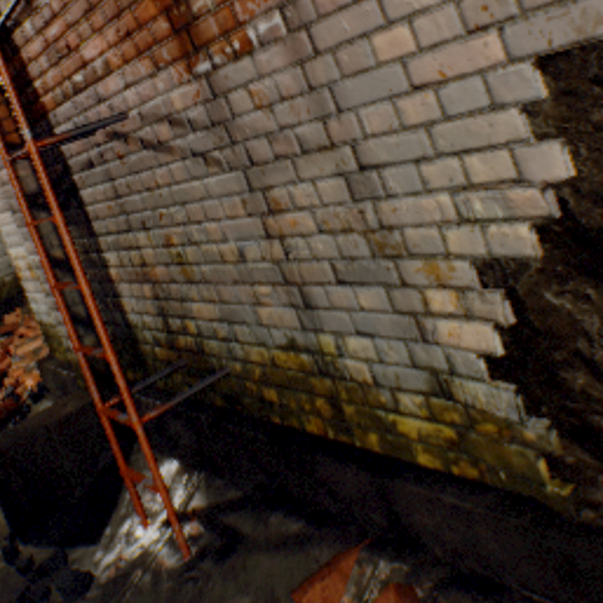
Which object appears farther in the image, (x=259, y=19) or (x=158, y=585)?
(x=158, y=585)

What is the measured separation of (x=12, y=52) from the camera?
12.8 ft

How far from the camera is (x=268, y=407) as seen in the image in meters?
3.40

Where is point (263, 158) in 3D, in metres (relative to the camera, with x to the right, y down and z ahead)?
(-0.14, -0.51, 2.58)

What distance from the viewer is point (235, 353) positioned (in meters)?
3.42

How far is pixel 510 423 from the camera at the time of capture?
2.27 metres

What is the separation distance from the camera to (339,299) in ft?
8.63

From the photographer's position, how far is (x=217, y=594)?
3.18 m

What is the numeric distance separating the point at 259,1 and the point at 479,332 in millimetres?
1169

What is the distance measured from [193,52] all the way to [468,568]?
6.25ft

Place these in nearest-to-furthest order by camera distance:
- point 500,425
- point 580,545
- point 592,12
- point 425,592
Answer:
point 592,12 < point 580,545 < point 500,425 < point 425,592

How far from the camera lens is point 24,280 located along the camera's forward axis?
573cm

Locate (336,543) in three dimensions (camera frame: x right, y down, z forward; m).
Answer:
(0.11, 0.81, 2.91)

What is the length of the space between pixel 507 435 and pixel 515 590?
443 millimetres

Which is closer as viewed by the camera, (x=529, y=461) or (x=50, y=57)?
(x=529, y=461)

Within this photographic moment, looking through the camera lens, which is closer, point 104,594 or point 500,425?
point 500,425

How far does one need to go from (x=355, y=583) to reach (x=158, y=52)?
2.01m

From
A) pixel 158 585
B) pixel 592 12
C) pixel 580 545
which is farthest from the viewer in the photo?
pixel 158 585

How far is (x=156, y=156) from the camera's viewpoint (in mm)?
3184

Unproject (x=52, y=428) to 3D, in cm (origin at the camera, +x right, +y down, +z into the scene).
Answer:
(-144, 69, 442)

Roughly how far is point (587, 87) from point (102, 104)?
7.89 feet

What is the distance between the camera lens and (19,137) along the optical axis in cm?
424

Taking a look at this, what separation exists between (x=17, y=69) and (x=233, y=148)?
6.53 ft
